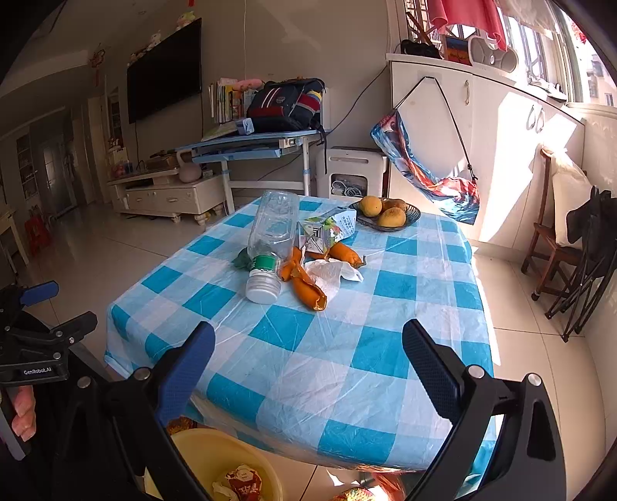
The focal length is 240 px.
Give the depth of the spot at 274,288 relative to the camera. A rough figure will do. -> ~0.26 m.
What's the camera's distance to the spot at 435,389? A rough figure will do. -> ~0.07 m.
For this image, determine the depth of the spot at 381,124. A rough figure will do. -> ~0.93 m.
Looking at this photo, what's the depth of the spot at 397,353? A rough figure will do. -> ~0.21 m.
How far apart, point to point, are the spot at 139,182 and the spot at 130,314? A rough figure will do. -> ~2.17 m.
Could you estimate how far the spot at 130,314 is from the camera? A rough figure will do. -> ~0.25 m.
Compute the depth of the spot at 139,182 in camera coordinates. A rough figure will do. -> ~1.74 m.
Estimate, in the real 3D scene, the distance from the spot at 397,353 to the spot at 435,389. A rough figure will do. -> ~0.15 m.
